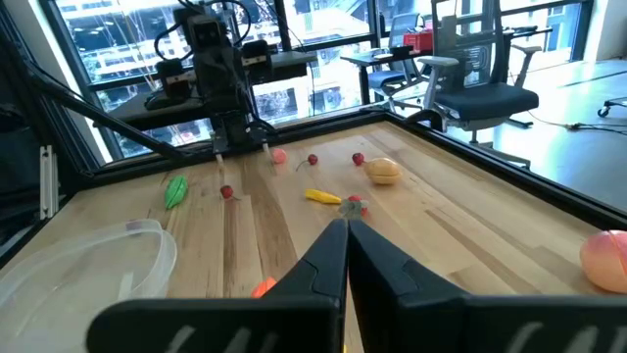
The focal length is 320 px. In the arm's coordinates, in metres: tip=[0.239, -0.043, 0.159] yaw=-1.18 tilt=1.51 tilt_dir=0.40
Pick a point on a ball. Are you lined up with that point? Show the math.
Ball: pixel (603, 248)
Going straight down, the gripper lands: below the image
Offset right in the image ≈ 0.214 m
Offset up in the image ≈ 0.129 m
Image right, in the arm's axes = (cos(yaw), sin(yaw)) = (cos(-1.18), sin(-1.18)) = (0.381, -0.925)
Image up, in the arm's axes = (-sin(yaw), cos(yaw)) = (0.925, 0.381)
Move = offset right · image right + offset up · image up = 0.214 · (0.381, -0.925) + 0.129 · (0.925, 0.381) = (0.201, -0.149) m
New position = tip + move = (0.239, -0.043) + (0.201, -0.149) = (0.440, -0.192) m
Length of the move = √(0.201² + (-0.149)²) = 0.250 m
Lined up (within 0.02 m)? 0.250 ≥ 0.02, so no
